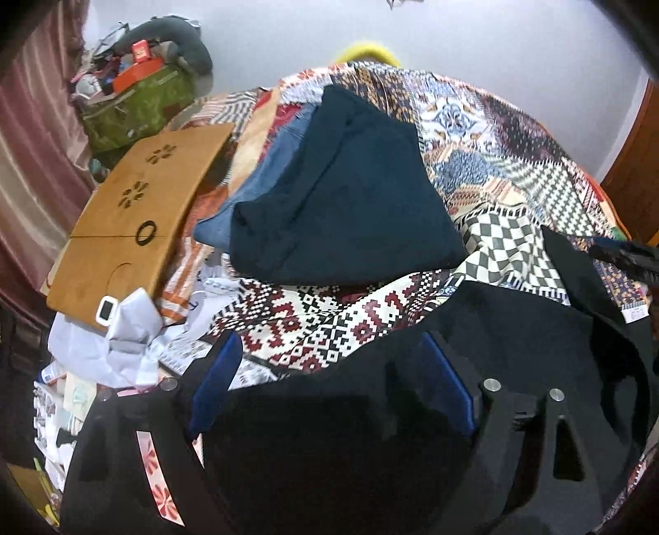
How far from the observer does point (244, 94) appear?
0.655 metres

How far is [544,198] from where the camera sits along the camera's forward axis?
0.345 meters

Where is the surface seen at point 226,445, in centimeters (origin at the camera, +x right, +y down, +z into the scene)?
(-7.9, 13.7, 14.4)

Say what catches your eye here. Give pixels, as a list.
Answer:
- quilt (515, 173)

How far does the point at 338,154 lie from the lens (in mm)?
320

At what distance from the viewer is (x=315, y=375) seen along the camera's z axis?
168 mm

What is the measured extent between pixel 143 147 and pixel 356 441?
75.2 centimetres

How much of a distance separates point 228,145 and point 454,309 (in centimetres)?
55.1

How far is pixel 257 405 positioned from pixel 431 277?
0.640 feet

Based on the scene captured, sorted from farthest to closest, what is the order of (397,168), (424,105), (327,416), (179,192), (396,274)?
1. (424,105)
2. (179,192)
3. (397,168)
4. (396,274)
5. (327,416)

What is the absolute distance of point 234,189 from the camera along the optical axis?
1.191ft

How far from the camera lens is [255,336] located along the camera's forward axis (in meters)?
0.225

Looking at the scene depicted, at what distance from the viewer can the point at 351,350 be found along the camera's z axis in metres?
0.216

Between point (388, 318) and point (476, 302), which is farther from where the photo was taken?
point (388, 318)

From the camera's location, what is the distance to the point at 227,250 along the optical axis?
0.883 feet

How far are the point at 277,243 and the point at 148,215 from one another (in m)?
0.283

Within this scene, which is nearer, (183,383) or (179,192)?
(183,383)

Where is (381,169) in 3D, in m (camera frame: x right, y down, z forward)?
(0.069, -0.134, 0.331)
